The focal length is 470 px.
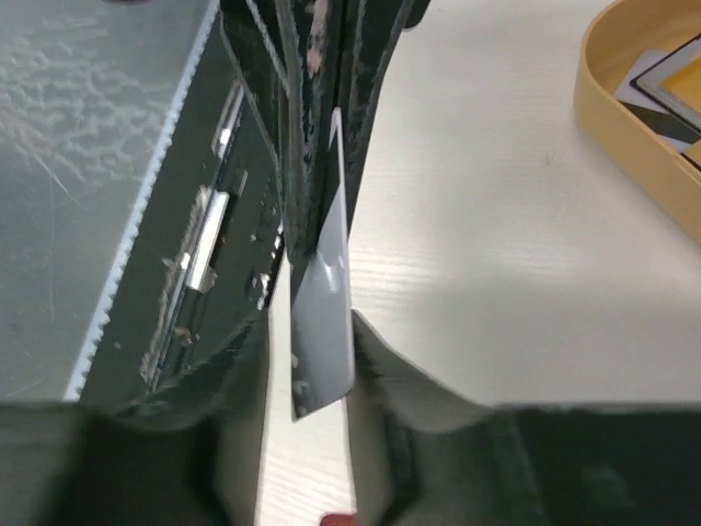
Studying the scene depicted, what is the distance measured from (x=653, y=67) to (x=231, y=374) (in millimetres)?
277

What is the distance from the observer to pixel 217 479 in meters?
0.06

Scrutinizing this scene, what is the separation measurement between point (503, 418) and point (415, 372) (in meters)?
0.06

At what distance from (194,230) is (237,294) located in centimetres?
6.0

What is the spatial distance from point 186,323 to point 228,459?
243 mm

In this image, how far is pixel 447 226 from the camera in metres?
0.27

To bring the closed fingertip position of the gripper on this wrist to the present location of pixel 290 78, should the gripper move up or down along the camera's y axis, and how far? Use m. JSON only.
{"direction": "up", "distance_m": 0.054}

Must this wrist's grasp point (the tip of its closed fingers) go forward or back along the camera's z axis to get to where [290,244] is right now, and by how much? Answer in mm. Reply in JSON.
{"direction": "back", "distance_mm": 40}

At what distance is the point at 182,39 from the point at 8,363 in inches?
11.40

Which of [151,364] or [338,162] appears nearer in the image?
[338,162]

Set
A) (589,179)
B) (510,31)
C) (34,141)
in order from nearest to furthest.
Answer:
(589,179) < (510,31) < (34,141)

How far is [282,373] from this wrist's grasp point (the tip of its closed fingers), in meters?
0.12

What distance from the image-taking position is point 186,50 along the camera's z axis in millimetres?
382

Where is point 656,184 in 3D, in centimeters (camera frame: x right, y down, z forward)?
(13.9, -3.6, 22.8)

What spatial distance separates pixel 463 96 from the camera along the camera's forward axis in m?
0.29

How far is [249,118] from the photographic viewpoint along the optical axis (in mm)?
338

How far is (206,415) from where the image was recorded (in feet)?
0.21

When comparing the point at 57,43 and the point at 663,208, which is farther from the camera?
the point at 57,43

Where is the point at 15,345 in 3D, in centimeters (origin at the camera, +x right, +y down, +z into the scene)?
(-24.4, 6.0, 32.3)

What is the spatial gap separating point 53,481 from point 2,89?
561 millimetres

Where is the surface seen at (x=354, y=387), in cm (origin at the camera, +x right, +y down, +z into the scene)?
(0.1, 2.4, 9.2)

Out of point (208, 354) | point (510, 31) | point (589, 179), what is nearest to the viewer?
point (589, 179)

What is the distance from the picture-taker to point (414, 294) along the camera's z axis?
260 millimetres

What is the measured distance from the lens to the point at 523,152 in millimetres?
272

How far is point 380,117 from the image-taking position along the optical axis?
0.31 meters

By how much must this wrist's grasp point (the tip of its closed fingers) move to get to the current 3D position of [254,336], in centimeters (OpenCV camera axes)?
(-0.9, 0.1, -3.4)
